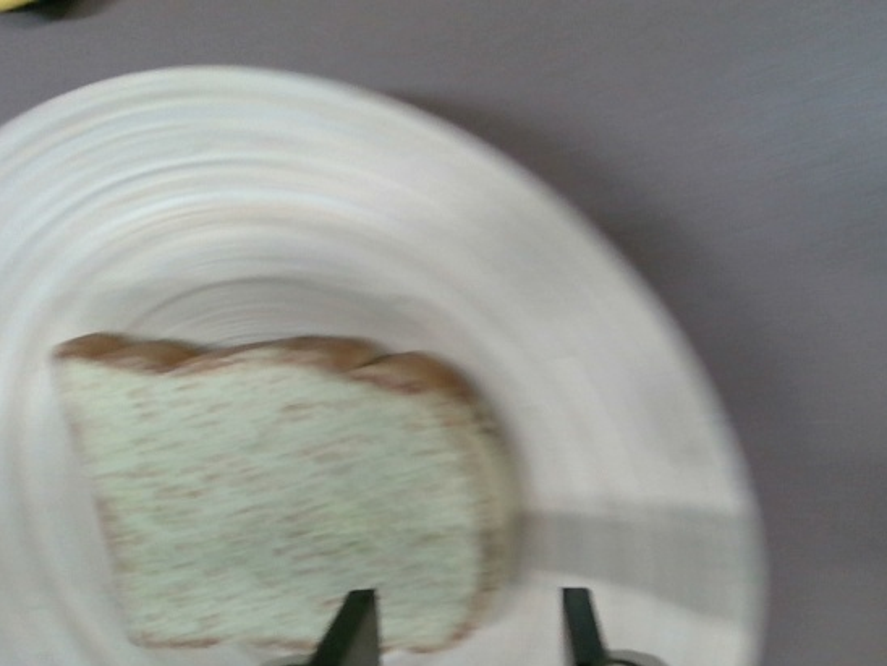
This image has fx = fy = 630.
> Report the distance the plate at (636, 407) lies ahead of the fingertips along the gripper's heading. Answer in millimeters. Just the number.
19
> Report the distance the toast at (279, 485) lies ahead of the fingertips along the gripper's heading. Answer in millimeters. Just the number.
38
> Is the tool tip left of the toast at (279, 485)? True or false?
False.
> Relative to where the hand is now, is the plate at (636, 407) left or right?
right
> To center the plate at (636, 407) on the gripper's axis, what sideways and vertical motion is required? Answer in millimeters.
right 47, then up 53
